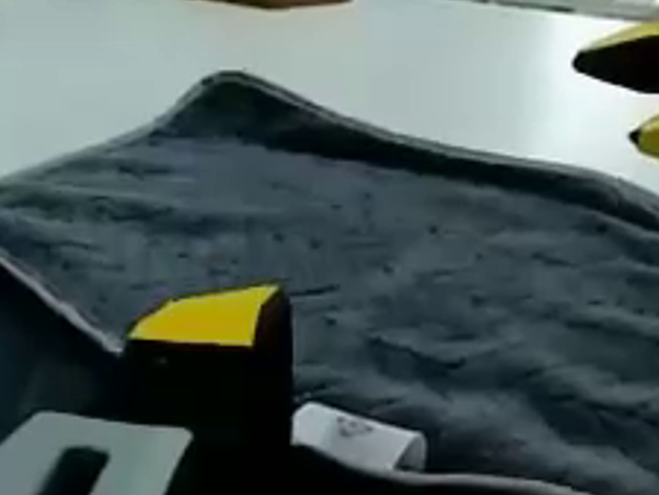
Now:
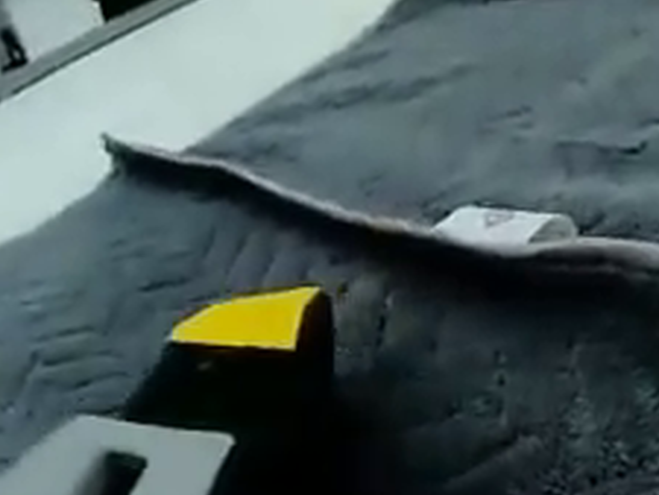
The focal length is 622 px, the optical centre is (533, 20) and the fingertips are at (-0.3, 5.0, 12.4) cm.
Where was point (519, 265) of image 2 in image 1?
[407, 492]
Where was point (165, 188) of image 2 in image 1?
out of view
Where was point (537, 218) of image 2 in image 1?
[396, 435]
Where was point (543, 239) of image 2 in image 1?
[415, 465]
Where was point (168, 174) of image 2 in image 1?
out of view
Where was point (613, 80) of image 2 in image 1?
[417, 279]
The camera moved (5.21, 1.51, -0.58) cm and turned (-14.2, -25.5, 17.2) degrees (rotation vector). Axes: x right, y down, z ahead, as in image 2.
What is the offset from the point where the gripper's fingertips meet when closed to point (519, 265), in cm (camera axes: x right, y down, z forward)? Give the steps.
Same point in image 1: (407, 492)
Lens distortion: large, but it has little effect on this depth
Without the rotation = (407, 492) rotated by (14.2, 25.5, -17.2) degrees = (797, 276)
Disparity in x = 797 - 519 = 278 px
Pixels from centre = 797 - 533 = 264 px
Depth = (focal length × move right - pixels from centre × move ahead) / disparity = (622 × 5.21 - 264 × (-0.58)) / 278 = (3240.62 - (-153.12)) / 278 = 3393.74 / 278 = 12.2 cm
Right of the camera ≈ -0.3 cm
Down from the camera ≈ 5.1 cm
From the fingertips = (right, down, depth) - fingertips = (-0.3, 5.1, 12.2) - (-0.3, 5.0, 12.4) = (0.0, 0.1, -0.2) cm
Between the fingers? yes
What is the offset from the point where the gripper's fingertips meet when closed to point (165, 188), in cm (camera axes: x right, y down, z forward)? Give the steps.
Same point in image 1: out of view, so can't triangulate
Estimated depth ≈ 23.5 cm
Right of the camera ≈ -16.5 cm
Down from the camera ≈ 7.5 cm
From the fingertips = (right, down, depth) - fingertips = (-16.5, 7.5, 23.5) - (-0.3, 5.0, 12.4) = (-16.2, 2.5, 11.1) cm
Between the fingers? no
